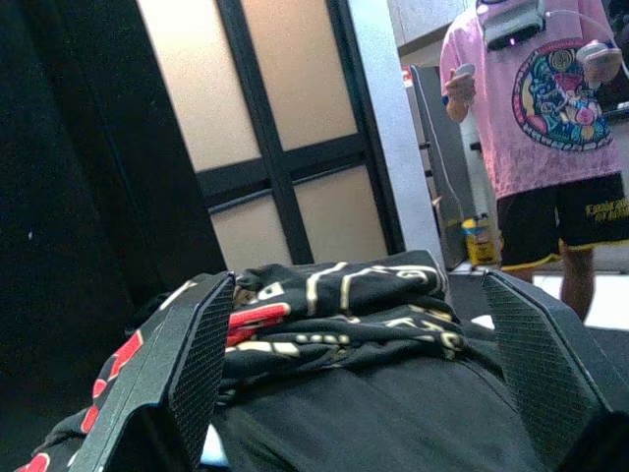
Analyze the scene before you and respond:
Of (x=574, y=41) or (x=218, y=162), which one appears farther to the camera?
(x=574, y=41)

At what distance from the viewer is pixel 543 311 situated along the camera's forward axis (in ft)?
0.28

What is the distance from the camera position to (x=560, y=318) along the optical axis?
8.1 cm

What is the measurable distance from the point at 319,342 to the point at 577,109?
1118 mm

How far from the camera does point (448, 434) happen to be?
21.0cm

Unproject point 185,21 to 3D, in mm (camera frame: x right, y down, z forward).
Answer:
(-274, -446, 825)

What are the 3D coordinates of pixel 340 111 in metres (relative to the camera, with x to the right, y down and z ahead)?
(0.068, -0.325, 1.060)

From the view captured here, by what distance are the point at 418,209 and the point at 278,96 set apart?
531 mm

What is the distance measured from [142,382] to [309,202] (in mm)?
926

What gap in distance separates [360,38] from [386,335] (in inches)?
39.34

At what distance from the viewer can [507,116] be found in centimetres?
111.9

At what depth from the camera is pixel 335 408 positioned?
22.7 cm

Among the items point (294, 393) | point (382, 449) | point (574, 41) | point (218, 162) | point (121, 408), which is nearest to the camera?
point (121, 408)

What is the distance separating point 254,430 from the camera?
0.718 ft

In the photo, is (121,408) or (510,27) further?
(510,27)

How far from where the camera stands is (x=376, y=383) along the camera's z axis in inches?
9.69

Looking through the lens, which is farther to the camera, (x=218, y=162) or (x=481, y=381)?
(x=218, y=162)

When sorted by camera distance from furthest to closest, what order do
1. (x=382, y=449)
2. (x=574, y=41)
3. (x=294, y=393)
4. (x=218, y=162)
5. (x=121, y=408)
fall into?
1. (x=574, y=41)
2. (x=218, y=162)
3. (x=294, y=393)
4. (x=382, y=449)
5. (x=121, y=408)

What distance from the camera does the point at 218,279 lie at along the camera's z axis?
0.339 feet

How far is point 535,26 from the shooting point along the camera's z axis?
1.04 m

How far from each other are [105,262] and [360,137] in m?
0.81

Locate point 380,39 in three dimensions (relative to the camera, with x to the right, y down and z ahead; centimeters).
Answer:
(18.8, -55.3, 112.6)

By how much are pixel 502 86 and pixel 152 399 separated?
1.27 m
